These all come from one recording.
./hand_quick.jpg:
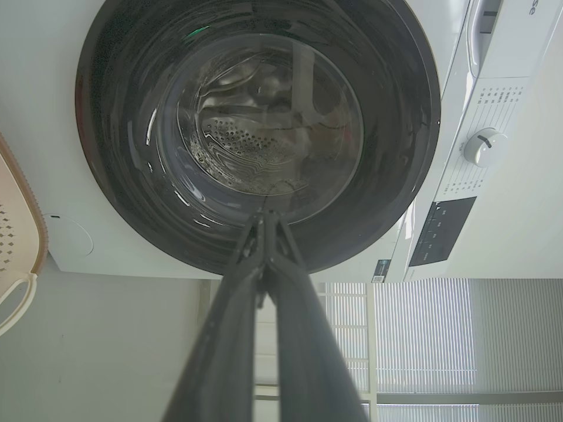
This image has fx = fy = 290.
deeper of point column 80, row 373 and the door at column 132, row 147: point column 80, row 373
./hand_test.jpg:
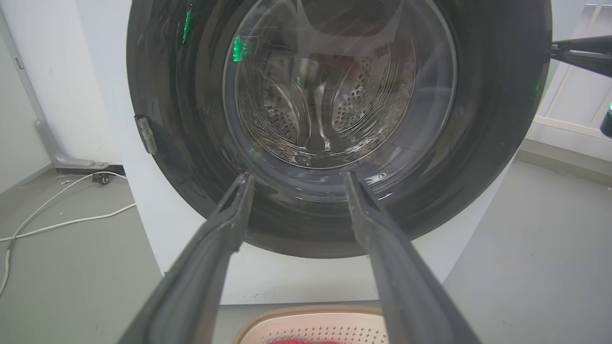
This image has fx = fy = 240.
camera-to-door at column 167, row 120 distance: 28.0 cm
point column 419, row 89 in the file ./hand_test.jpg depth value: 34.1 cm
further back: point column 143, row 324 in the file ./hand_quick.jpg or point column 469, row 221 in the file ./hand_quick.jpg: point column 143, row 324 in the file ./hand_quick.jpg
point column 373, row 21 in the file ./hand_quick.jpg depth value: 31.9 cm
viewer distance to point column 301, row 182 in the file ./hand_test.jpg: 39.5 cm
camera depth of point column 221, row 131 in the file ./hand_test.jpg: 32.2 cm
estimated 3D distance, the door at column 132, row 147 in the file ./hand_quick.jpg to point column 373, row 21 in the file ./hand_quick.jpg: 36.4 cm
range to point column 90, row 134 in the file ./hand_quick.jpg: 39.7 cm
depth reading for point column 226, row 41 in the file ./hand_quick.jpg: 37.6 cm
